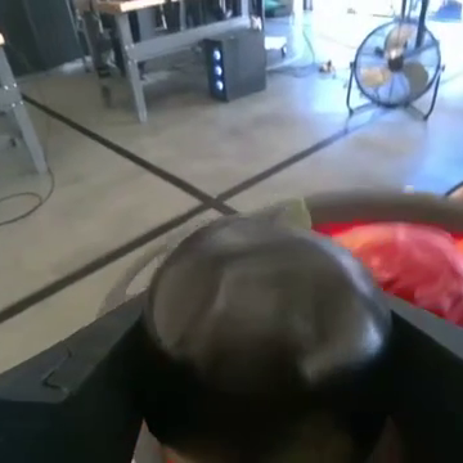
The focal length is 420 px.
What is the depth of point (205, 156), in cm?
263.7
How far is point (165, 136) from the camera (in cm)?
294.2
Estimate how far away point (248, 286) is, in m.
0.07
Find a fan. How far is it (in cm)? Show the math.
Position in the image: (396, 64)
Edge pixels: (352, 64), (442, 70)
Span in pixels = sqrt((442 - 352)**2 + (70 - 64)**2) = 90 px
Physical span ~ 58.5 cm
Depth = focal length * physical span / span in pixels = 420 * 58.5 / 90 = 273.0 cm
